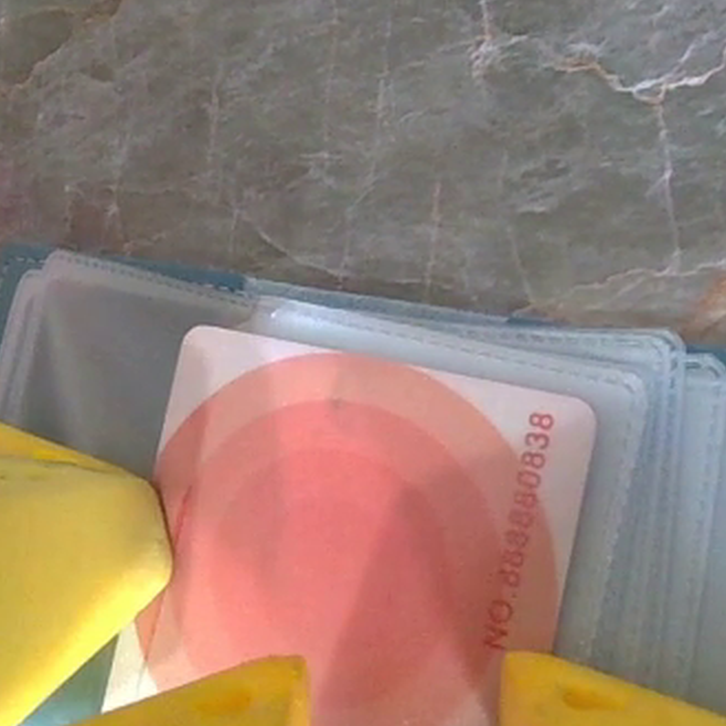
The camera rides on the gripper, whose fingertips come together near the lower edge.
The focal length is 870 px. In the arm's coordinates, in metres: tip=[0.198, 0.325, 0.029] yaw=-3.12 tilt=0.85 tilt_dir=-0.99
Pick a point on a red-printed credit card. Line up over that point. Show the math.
Red-printed credit card: at (351, 535)
Going straight down, the gripper lands at: (442, 689)
Error right in the picture ~ -0.012 m
Error up in the picture ~ 0.017 m
Picture right, in the arm's axes = (cos(yaw), sin(yaw)) = (cos(-3.12), sin(-3.12)) = (-1.000, -0.022)
Picture up, in the arm's axes = (-sin(yaw), cos(yaw)) = (0.022, -1.000)
Move = error right * picture right + error up * picture up = -0.012 * (-1.000, -0.022) + 0.017 * (0.022, -1.000) = (0.012, -0.017) m
Goal = tip + move = (0.198, 0.325) + (0.012, -0.017) = (0.210, 0.308) m
Length of the move = sqrt(0.012**2 + (-0.017)**2) = 0.021 m
Lined up before moving (within 0.02 m)? 0.021 >= 0.02, so no
